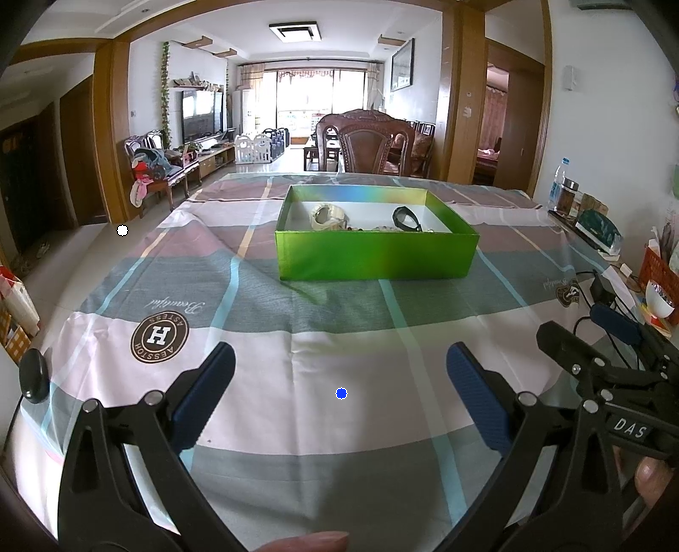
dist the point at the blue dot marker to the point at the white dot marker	320.1 cm
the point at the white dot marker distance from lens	216.3 cm
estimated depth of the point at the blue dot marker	21.1 cm
